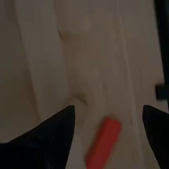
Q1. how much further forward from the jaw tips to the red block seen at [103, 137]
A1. approx. 90 millimetres

